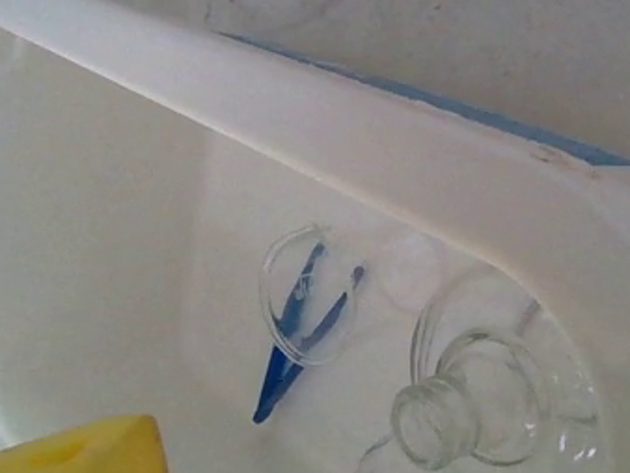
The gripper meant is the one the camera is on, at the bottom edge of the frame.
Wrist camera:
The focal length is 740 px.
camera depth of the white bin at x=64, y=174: 33.2 cm
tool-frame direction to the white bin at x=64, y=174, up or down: Down
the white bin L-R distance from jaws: Left 15.9 cm
